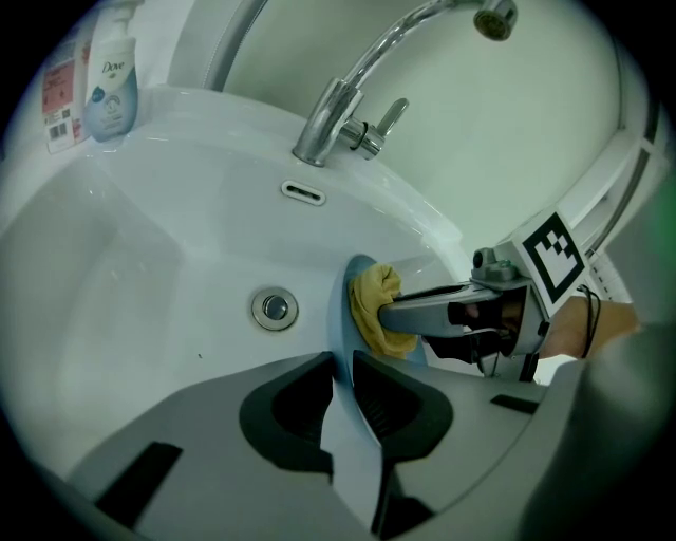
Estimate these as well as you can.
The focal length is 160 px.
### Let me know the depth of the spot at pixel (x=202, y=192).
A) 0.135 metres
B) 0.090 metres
A)

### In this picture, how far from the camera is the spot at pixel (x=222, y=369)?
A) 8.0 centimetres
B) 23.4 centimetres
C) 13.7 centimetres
C)

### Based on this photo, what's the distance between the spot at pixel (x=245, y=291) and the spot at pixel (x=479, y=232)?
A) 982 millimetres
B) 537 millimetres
A)

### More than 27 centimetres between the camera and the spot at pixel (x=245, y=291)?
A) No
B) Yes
A)

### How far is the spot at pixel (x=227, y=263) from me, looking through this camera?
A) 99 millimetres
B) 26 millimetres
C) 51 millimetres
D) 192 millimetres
D)

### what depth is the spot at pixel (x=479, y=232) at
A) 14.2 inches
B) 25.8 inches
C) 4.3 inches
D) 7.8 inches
B)

